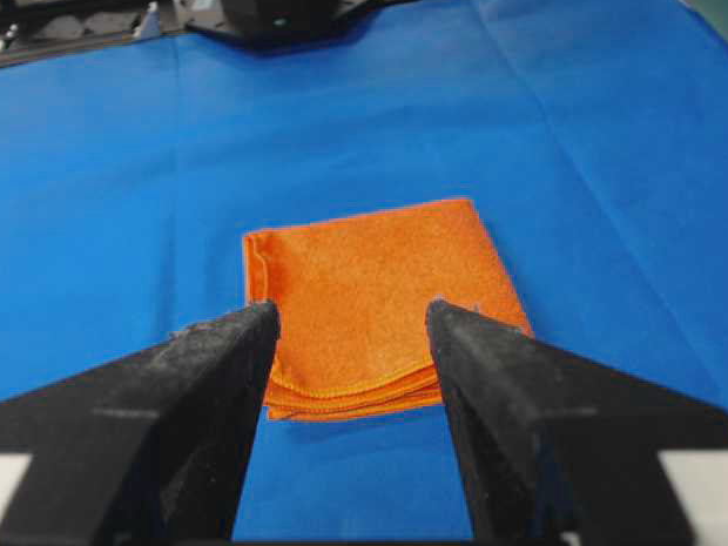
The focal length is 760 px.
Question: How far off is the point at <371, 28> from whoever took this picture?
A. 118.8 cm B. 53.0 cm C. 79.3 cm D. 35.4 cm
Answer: C.

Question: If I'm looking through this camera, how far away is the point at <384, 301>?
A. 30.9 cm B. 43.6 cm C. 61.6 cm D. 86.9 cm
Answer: B.

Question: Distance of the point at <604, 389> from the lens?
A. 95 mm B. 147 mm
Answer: A.

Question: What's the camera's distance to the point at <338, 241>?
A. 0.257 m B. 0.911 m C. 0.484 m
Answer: C.

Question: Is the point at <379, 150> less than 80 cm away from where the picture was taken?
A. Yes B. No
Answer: A.

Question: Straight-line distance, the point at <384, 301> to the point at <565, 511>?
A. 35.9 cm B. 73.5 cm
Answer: A.

